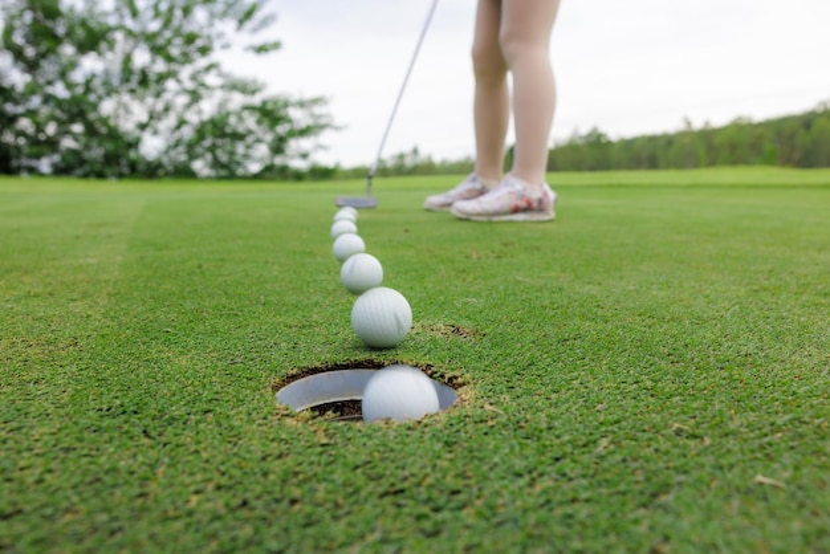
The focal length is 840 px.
<question>Would you say the white golf ball near (399, 395) or the golf hole is farther from the camera?</question>
<answer>The golf hole.</answer>
<question>What's the camera depth reading for the point at (23, 451)? In m, please.</question>
<answer>0.437 m.</answer>
<question>I want to know how far the point at (603, 456) is from the camera. In m, please.</question>
<answer>0.430 m.</answer>
<question>please estimate depth for the point at (801, 424)
In m, please.</question>
<answer>0.462 m.</answer>
<question>Where along the depth axis is the point at (131, 460), counting from the camera? In m, please.</question>
<answer>0.432 m.</answer>
<question>Say how far the white golf ball near (399, 395) is from the golf hole near (346, 390). In m, please.</question>
<answer>0.094 m.</answer>
